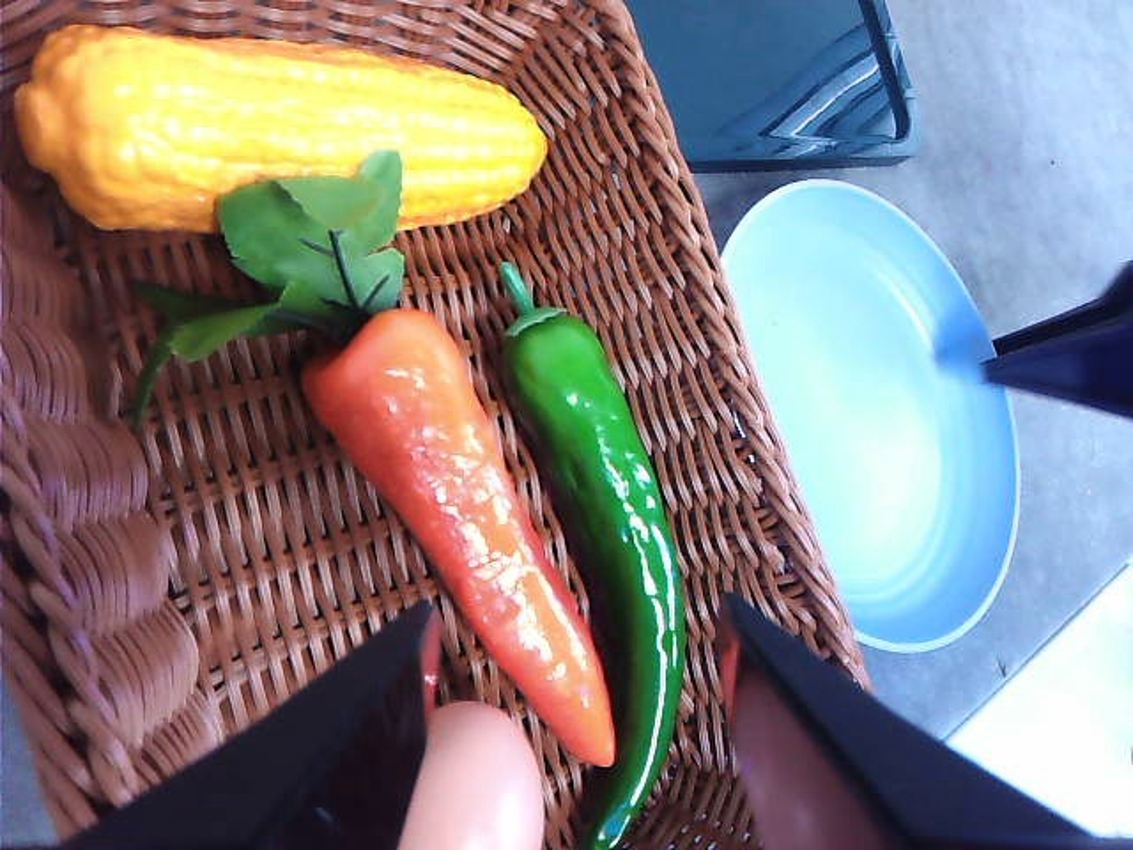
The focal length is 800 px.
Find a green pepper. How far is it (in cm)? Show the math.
Pixel: (611, 533)
Endpoints: (566, 311), (646, 802)
Span in pixels = √((646 - 566)² + (802 - 311)²) = 497 px
Physical span ≈ 14.6 cm
Distance from the camera = focal length · physical span / span in pixels = 800 · 14.6 / 497 = 23.5 cm
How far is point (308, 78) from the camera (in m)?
0.190
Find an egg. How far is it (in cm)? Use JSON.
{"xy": [475, 787], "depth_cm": 18.6}
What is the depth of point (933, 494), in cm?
39.2
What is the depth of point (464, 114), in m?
0.220
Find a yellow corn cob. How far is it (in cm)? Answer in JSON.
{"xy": [268, 133], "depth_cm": 18.3}
